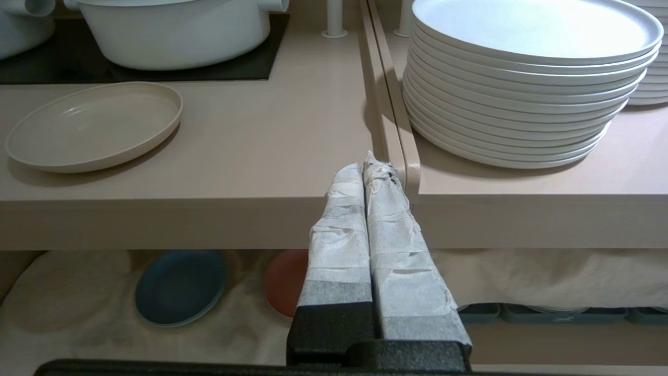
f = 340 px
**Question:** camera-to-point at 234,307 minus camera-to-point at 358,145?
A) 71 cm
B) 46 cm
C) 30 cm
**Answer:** C

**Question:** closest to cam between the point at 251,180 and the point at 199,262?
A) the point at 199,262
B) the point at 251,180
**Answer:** B

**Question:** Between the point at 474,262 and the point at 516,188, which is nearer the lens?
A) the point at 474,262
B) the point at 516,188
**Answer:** B

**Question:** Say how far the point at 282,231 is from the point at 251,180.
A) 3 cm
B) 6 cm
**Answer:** B

